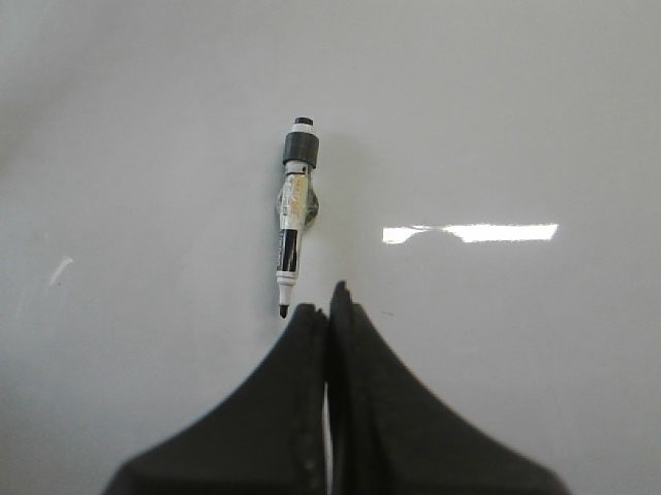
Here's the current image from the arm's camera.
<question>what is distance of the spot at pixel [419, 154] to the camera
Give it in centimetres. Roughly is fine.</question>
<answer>That's 37 cm.</answer>
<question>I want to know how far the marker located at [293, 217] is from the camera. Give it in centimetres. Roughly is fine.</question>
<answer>The camera is 34 cm from the marker located at [293, 217].</answer>
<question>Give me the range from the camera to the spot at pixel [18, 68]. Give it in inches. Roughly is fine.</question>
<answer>That's 15 in.</answer>
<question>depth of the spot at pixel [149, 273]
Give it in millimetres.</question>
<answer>Roughly 367 mm from the viewpoint.</answer>
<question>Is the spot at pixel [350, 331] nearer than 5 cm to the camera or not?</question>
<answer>no</answer>
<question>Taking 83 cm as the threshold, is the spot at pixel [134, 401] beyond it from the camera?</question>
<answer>no</answer>
